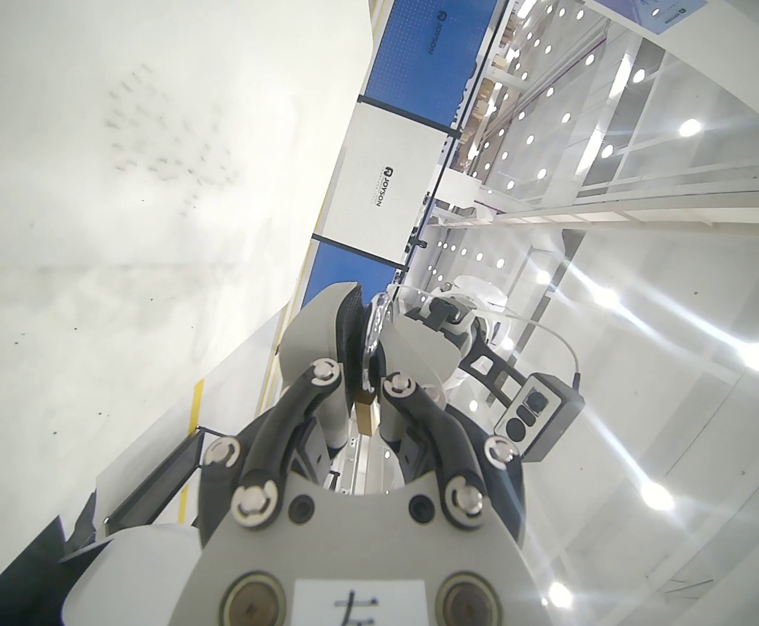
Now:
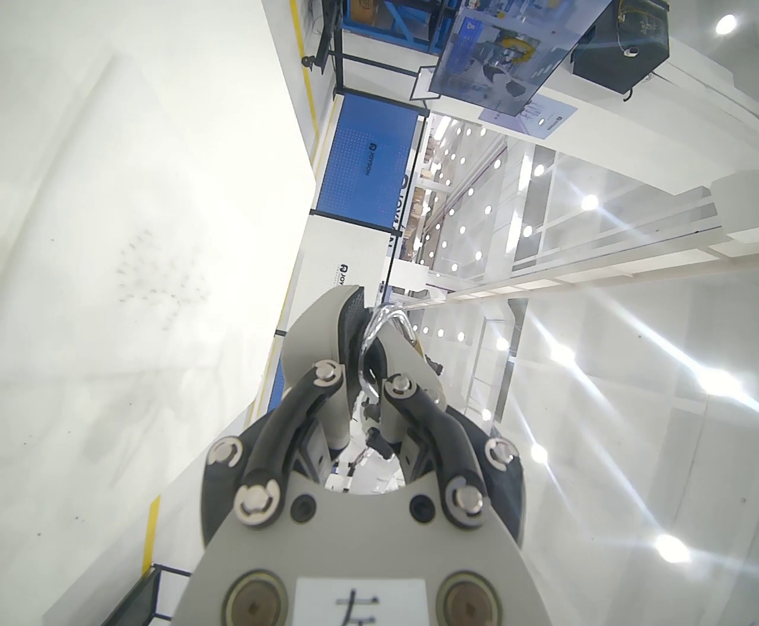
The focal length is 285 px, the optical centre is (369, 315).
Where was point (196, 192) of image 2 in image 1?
[218, 16]
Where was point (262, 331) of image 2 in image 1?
[298, 232]
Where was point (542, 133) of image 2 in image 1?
[657, 25]
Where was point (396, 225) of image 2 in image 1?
[454, 125]
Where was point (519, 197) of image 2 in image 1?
[607, 107]
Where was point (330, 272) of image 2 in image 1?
[373, 176]
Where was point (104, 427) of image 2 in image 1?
[122, 323]
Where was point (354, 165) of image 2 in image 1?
[415, 38]
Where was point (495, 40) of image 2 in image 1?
out of view
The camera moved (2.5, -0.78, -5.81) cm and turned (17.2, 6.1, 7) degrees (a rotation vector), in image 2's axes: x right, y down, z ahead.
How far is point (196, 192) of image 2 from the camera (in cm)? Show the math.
In image 1: (218, 16)
Lens distortion: too large to triangulate
Depth by eye: about 26.5 cm
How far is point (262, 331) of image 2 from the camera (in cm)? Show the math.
In image 1: (298, 232)
Lens distortion: small
Corrected for the turn = (298, 232) rotated by (-17.2, -6.1, -7) degrees = (263, 329)
Disparity in y = 329 - 331 = -2 px, too small to triangulate
Depth by eye: about 64.1 cm
